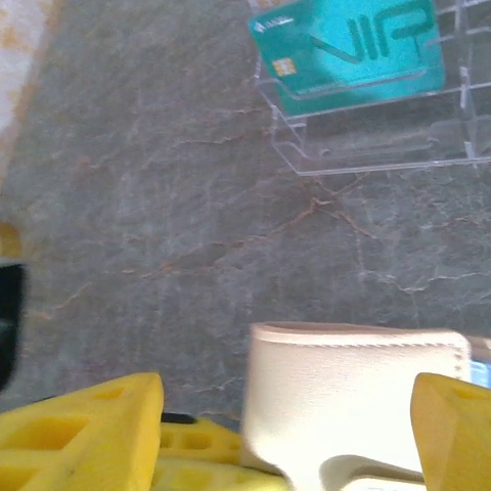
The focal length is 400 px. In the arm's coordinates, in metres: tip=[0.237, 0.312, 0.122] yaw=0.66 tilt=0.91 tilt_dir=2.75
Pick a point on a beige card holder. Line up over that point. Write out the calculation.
Beige card holder: pixel (326, 423)
Going straight down, the gripper lands at: (334, 388)
Error right in the image: about -0.004 m
Error up in the image: about -0.010 m
Image right, in the arm's axes = (cos(yaw), sin(yaw)) = (cos(0.66), sin(0.66)) = (0.790, 0.613)
Image up, in the arm's axes = (-sin(yaw), cos(yaw)) = (-0.613, 0.790)
Move = error right * image right + error up * image up = -0.004 * (0.790, 0.613) + (-0.010) * (-0.613, 0.790) = (0.003, -0.010) m
Goal = tip + move = (0.237, 0.312) + (0.003, -0.010) = (0.240, 0.302) m
Length of the move = sqrt(0.003^2 + (-0.010)^2) = 0.010 m
Lined up before moving (within 0.02 m)? 0.010 < 0.02, so yes
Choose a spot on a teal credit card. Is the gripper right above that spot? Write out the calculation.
Teal credit card: pixel (333, 46)
Going straight down, the gripper lands at: (334, 388)
Error right in the image: about -0.010 m
Error up in the image: about 0.151 m
Image right, in the arm's axes = (cos(yaw), sin(yaw)) = (cos(0.66), sin(0.66)) = (0.790, 0.613)
Image up, in the arm's axes = (-sin(yaw), cos(yaw)) = (-0.613, 0.790)
Move = error right * image right + error up * image up = -0.010 * (0.790, 0.613) + 0.151 * (-0.613, 0.790) = (-0.100, 0.113) m
Goal = tip + move = (0.237, 0.312) + (-0.100, 0.113) = (0.137, 0.425) m
Length of the move = sqrt((-0.100)^2 + 0.113^2) = 0.151 m
Lined up (within 0.02 m)? 0.151 >= 0.02, so no
